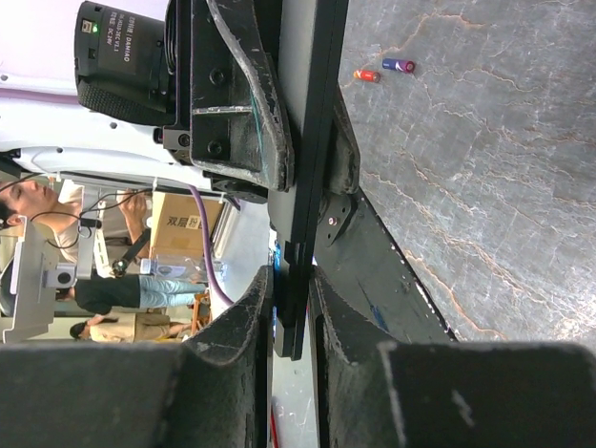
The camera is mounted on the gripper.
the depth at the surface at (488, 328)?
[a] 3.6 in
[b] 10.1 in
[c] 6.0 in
b
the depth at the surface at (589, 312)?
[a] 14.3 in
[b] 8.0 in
b
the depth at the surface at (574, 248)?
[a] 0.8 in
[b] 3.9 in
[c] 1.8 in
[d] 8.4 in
d
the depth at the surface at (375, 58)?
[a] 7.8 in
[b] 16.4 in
b
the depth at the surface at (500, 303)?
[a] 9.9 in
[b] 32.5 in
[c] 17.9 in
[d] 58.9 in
a
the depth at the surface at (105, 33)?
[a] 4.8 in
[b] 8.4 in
b
